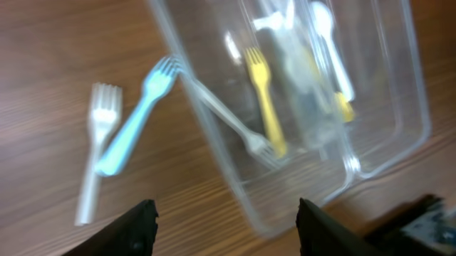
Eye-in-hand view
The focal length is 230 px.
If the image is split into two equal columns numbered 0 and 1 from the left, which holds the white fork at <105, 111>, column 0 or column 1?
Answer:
column 0
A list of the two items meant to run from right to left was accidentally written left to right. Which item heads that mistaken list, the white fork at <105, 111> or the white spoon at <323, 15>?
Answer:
the white fork
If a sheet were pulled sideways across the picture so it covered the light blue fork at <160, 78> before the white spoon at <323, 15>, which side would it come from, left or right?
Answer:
left
